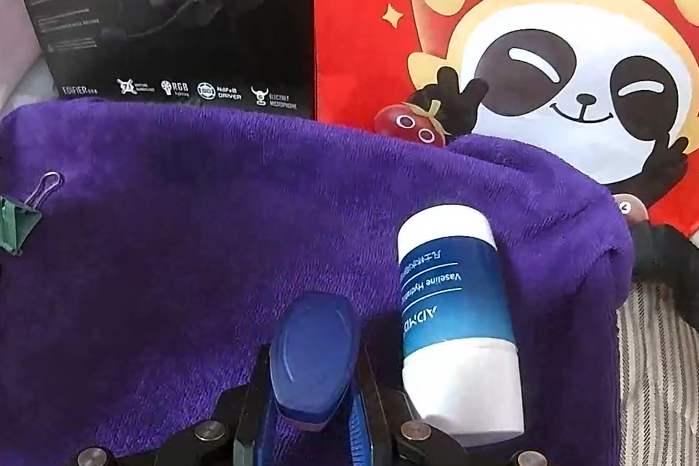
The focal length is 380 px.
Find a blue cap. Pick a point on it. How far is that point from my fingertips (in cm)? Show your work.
Where the fingertips would meet: at (315, 363), depth ≈ 12.9 cm
Blue cap: at (317, 340), depth ≈ 9.7 cm
Forward = object depth − fingertip depth = 9.7 − 12.9 = -3.2 cm
Right of the fingertips ≈ 0.0 cm
Down from the fingertips ≈ -1.5 cm
Distance = √(forward² + right² + down²) = √((-3.2)² + 0.0² + (-1.5)²) = 3.5 cm
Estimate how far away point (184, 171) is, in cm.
17.0
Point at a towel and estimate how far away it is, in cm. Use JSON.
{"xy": [185, 225], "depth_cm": 16.1}
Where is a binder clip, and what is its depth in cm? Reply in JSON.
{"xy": [11, 219], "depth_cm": 15.0}
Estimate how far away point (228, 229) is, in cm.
15.9
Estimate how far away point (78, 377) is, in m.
0.12
